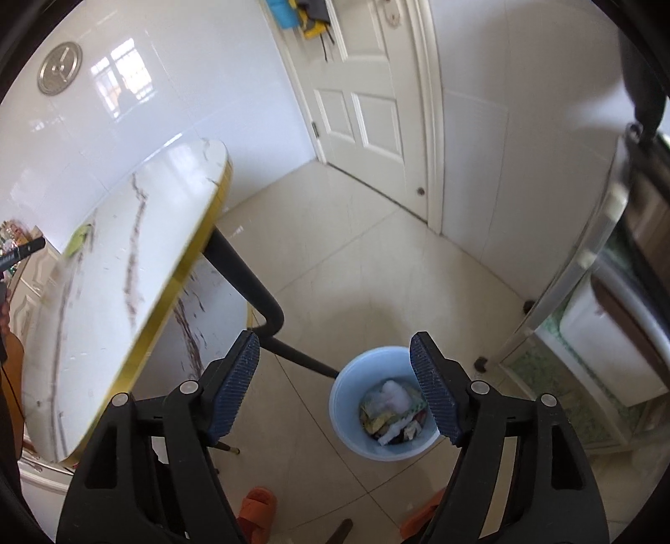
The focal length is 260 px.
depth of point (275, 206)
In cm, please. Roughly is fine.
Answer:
130cm.
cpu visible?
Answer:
Nope.
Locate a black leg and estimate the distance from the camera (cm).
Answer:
(251, 289), 28cm
